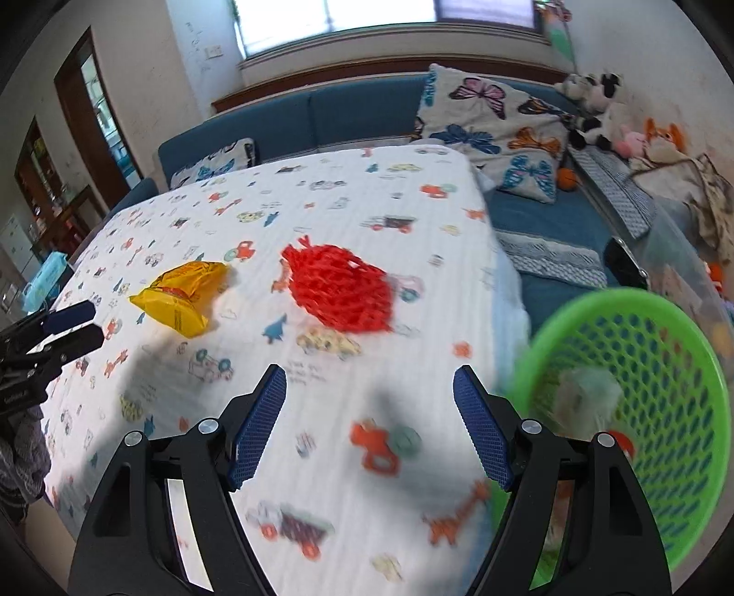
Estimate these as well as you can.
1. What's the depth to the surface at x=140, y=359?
Approximately 8.7 inches.
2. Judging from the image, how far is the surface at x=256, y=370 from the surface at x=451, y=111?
Looks like 39.9 inches.
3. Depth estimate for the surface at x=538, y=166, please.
30.1 inches.
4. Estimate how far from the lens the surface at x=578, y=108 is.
Roughly 28.2 inches.
